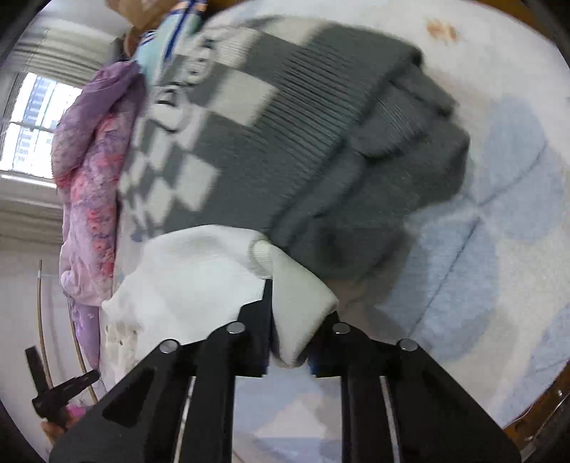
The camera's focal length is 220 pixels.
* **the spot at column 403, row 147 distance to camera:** 4 inches
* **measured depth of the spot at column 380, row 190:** 5 inches
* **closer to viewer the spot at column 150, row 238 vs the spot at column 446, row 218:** The spot at column 446, row 218
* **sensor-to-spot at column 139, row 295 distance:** 13 inches
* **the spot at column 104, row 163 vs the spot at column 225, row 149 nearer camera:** The spot at column 225, row 149
